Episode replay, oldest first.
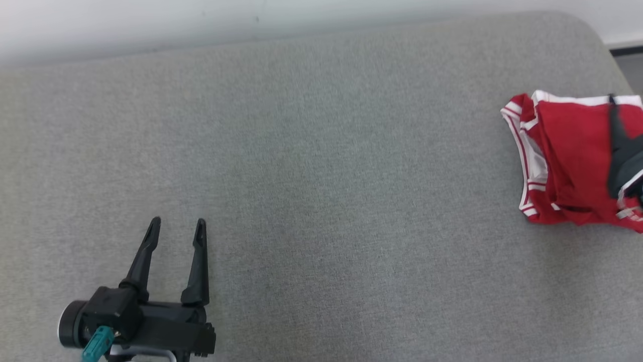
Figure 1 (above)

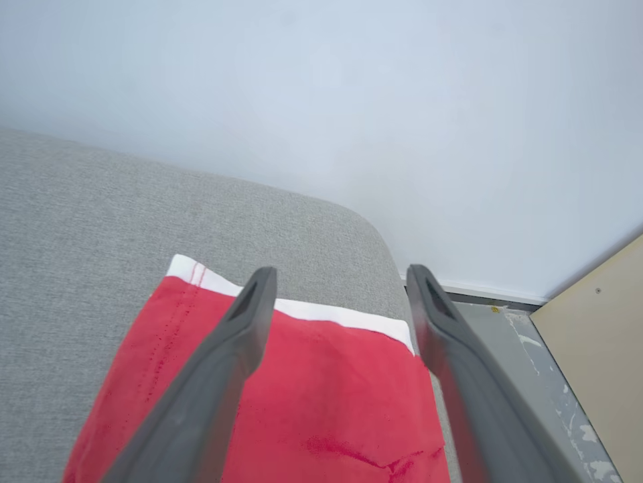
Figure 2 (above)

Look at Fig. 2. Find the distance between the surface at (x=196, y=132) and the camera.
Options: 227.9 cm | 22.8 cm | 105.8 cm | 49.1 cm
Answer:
49.1 cm
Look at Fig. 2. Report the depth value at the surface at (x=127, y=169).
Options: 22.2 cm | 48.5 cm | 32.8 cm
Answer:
32.8 cm
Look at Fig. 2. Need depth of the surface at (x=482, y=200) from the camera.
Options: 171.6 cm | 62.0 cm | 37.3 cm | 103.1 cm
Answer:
62.0 cm
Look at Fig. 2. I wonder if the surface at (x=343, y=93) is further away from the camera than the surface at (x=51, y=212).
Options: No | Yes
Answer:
Yes
